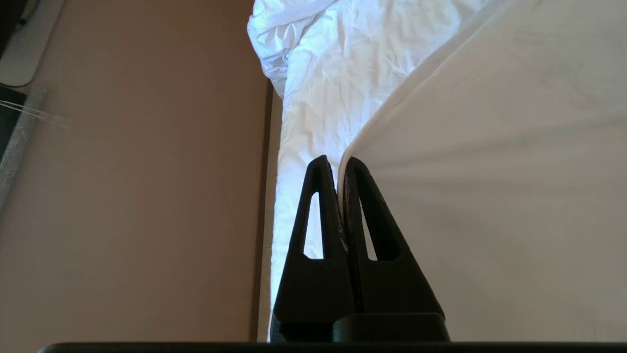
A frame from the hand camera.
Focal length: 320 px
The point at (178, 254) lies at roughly 1.39 metres from the camera.
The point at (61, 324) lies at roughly 1.04 metres from the camera.
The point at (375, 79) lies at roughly 0.70 metres from the camera.
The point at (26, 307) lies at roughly 0.99 metres from the camera.
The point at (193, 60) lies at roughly 1.69 metres from the camera.
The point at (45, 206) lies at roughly 1.08 metres from the camera.
